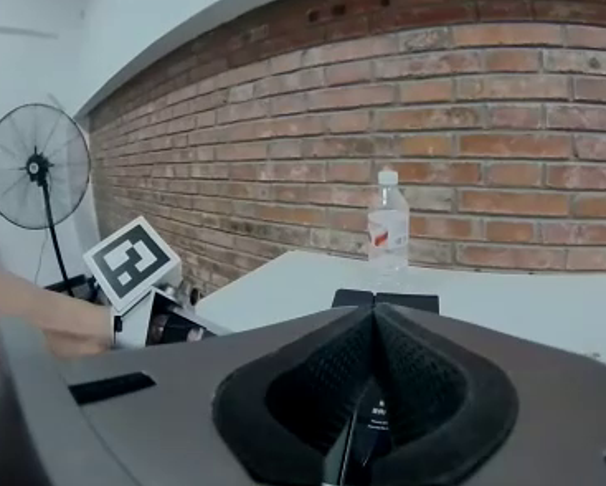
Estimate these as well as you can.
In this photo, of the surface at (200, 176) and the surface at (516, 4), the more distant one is the surface at (200, 176).
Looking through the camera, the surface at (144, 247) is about 8 inches away.
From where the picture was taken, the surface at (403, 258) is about 16 inches away.
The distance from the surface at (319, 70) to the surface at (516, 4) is 19 inches.
